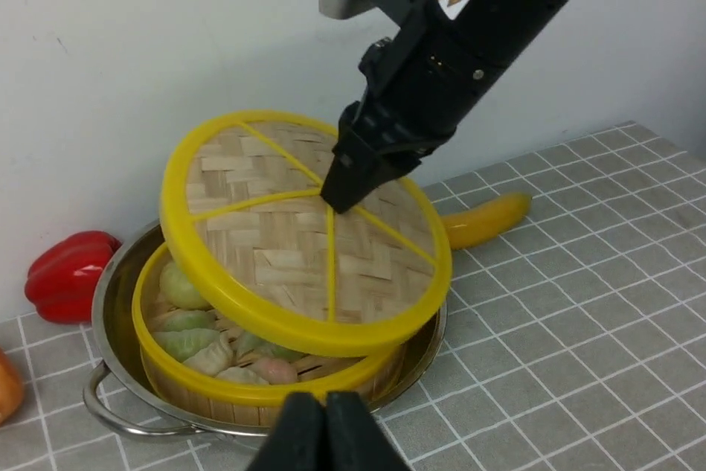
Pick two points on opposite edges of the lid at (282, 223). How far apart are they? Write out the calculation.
True size ≈ 19.2 cm
Opposite edges: (175, 151), (426, 321)
Size in pixels = √((426 − 175)² + (321 − 151)²) = 303 px
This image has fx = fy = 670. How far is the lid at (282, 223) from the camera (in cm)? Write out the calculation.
Depth = focal length × true size ÷ size in pixels = 670 × 19.2 ÷ 303 = 42.5 cm
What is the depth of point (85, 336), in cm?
57.5
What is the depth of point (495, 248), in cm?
70.0
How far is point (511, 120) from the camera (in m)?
0.774
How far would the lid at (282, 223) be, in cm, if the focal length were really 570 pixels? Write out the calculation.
Depth = focal length × true size ÷ size in pixels = 570 × 19.2 ÷ 303 = 36.1 cm
